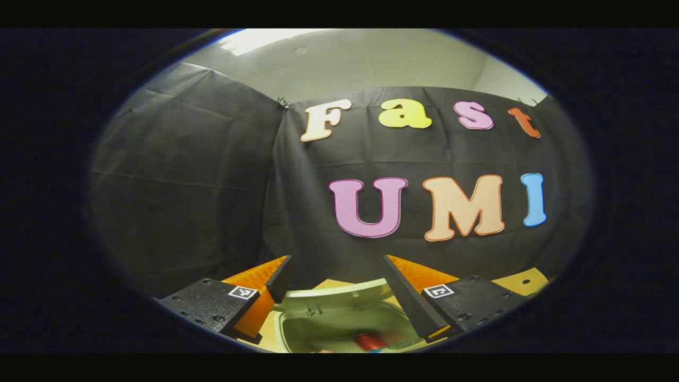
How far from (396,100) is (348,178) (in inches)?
21.44

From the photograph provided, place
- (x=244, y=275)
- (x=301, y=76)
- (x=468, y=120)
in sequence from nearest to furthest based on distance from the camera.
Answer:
(x=244, y=275) → (x=468, y=120) → (x=301, y=76)

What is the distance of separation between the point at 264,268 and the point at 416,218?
1.854ft

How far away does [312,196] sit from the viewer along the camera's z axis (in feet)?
2.448

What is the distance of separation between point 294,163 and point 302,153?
0.068 metres

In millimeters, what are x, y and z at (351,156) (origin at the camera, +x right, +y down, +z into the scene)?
(51, -179, 706)

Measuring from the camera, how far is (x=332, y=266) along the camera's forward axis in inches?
28.12

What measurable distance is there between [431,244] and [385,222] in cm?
20.7

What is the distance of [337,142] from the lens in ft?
2.468

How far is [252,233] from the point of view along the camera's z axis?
67.1cm

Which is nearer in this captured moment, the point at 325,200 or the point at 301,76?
the point at 325,200

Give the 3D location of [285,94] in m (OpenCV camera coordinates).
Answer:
(-0.451, -0.938, 1.125)

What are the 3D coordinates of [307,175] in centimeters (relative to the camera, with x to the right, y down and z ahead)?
(-14.8, -9.3, 77.3)

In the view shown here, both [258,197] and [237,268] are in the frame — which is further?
[258,197]

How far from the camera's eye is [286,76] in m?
1.123

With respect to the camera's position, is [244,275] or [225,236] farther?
[225,236]

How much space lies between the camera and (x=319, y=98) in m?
0.916

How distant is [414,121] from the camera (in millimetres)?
641

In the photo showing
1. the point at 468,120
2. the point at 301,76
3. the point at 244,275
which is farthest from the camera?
the point at 301,76

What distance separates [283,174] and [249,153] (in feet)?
0.719

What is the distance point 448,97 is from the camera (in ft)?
1.953

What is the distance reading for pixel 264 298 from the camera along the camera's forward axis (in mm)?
76

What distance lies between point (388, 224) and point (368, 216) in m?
0.085
